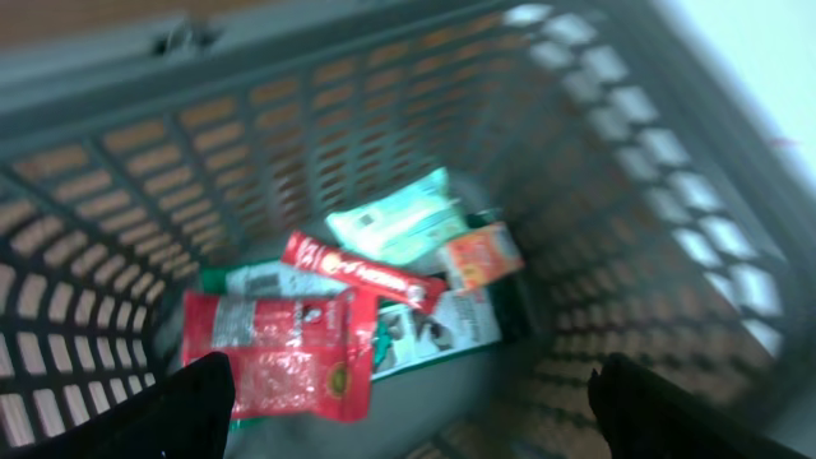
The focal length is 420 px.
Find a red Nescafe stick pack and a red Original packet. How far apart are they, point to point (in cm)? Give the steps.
Red Nescafe stick pack: at (412, 288), depth ≈ 37.4 cm
Red Original packet: at (293, 342), depth ≈ 34.6 cm
Offset in the image plane ≈ 10.7 cm
Depth offset = 37.4 − 34.6 = 2.8 cm
Distance = √(offset in the image plane² + depth offset²) = √(10.7² + 2.8²) = 11.1 cm
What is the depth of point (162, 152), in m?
0.23
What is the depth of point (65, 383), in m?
0.24
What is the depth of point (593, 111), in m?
0.29
